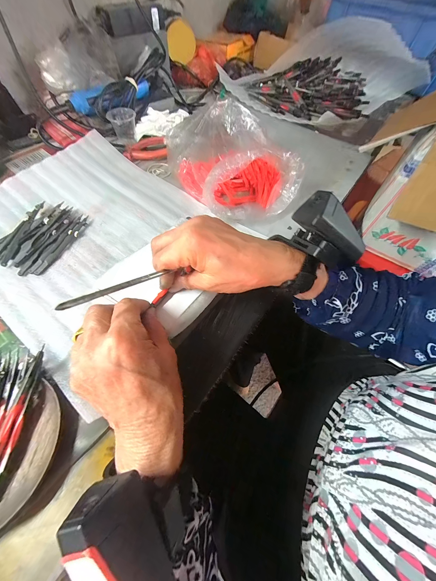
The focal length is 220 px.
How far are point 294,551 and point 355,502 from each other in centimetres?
16.4

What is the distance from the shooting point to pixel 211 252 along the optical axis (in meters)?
0.172

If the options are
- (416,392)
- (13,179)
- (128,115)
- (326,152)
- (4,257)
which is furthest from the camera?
(326,152)

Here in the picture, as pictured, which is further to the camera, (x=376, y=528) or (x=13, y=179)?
(x=13, y=179)

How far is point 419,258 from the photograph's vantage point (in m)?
0.452

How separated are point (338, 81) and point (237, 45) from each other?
323 millimetres

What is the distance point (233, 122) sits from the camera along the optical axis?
1.129ft

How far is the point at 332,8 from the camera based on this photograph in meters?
0.525

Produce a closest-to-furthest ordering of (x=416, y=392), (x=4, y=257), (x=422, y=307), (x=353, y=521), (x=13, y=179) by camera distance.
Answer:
(x=353, y=521) → (x=416, y=392) → (x=422, y=307) → (x=4, y=257) → (x=13, y=179)

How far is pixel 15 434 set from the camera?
17.5 cm

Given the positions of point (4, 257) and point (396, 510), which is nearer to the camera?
point (396, 510)

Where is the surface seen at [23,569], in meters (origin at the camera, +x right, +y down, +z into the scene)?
(-0.137, 0.197, 0.150)

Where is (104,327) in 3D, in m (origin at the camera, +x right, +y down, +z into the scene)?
(-0.086, 0.028, 0.162)

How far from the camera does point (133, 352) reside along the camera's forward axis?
5.67 inches

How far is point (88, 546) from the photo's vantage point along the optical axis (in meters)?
0.089

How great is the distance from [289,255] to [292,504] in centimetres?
34.4

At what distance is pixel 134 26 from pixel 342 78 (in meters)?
0.511

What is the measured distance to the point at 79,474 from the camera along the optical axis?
17.6 cm

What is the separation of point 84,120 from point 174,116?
18.5 cm

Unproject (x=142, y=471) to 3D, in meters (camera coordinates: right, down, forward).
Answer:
(-0.048, 0.115, 0.137)

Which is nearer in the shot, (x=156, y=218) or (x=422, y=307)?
(x=422, y=307)

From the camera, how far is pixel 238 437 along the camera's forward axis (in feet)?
1.177

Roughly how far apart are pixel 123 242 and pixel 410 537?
37.7cm
